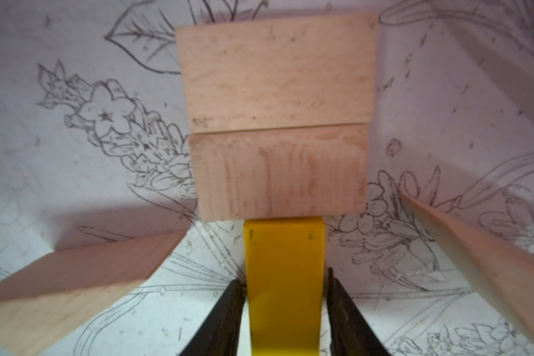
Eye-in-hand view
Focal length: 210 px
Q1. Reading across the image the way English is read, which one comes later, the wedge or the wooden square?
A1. the wooden square

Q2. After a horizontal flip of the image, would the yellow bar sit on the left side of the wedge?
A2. yes

